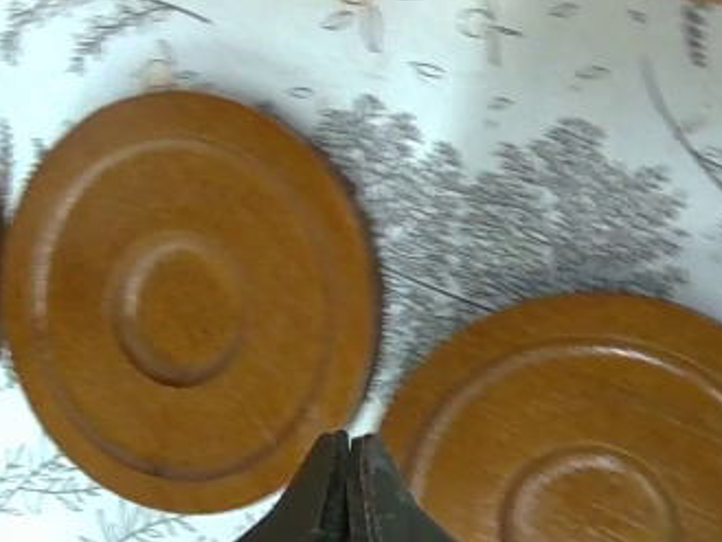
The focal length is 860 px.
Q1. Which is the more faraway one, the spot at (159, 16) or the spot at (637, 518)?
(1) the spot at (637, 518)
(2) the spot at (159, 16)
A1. (2)

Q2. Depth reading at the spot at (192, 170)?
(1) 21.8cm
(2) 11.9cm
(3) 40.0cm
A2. (1)

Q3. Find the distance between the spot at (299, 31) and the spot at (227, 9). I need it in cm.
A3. 2.1cm

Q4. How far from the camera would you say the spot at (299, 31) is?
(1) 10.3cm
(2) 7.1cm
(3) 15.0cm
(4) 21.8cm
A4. (4)

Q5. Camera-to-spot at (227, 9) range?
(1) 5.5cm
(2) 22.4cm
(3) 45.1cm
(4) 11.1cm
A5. (2)

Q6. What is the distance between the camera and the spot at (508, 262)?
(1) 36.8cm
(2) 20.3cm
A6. (2)

